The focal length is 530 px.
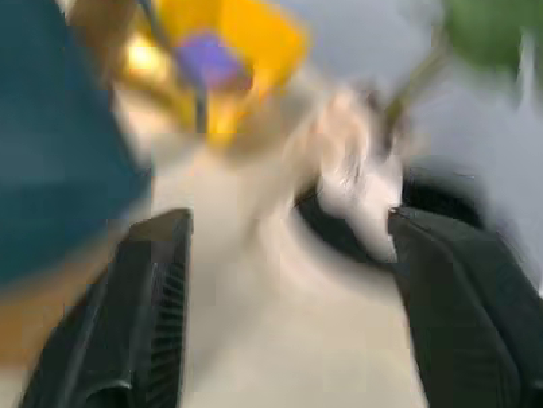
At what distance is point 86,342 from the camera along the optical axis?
61mm

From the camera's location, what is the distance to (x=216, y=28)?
1.720 ft

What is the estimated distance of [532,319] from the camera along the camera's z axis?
6.6 cm

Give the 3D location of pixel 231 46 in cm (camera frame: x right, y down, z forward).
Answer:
(-4.0, -15.6, 52.3)

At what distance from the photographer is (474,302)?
0.068m

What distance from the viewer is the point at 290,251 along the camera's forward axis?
14.16 inches

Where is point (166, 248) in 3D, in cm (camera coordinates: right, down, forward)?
(-1.5, 0.6, 7.5)

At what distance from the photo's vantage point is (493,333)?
2.54 inches

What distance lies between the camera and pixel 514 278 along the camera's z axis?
0.236 feet

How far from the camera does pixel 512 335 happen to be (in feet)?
0.208

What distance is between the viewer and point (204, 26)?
512 millimetres

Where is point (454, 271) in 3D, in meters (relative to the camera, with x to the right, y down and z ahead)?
(0.024, 0.009, 0.073)
